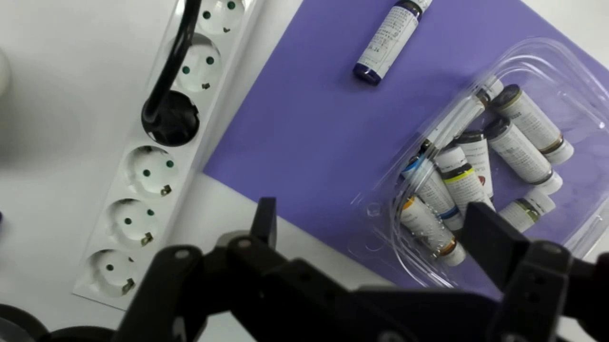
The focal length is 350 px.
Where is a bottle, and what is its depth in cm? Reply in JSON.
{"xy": [400, 23], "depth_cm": 26.0}
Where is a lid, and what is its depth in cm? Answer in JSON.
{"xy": [559, 156], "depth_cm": 29.4}
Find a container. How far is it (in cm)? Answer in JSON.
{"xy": [538, 65], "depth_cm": 29.9}
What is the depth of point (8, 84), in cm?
27.0
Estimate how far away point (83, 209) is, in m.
0.293
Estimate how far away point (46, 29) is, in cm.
26.7
